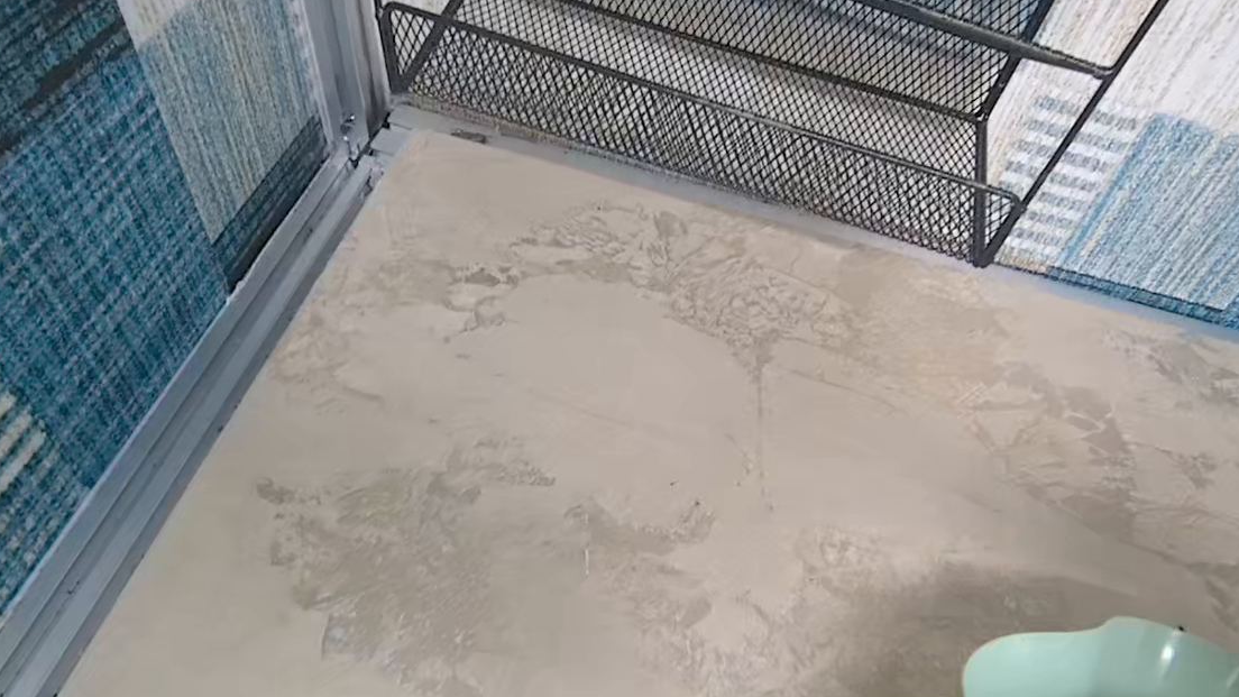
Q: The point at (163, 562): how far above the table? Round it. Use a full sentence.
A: Measured up from the table, the point at (163, 562) is at 0in.
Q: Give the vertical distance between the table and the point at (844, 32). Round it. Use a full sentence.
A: Relative to the table, the height of the point at (844, 32) is 4in.
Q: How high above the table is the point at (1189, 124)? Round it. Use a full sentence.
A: The point at (1189, 124) is 4in above the table.
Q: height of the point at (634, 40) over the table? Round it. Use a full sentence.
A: Relative to the table, the height of the point at (634, 40) is 3in.
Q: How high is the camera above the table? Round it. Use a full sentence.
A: The lens's height over the table is 13in.
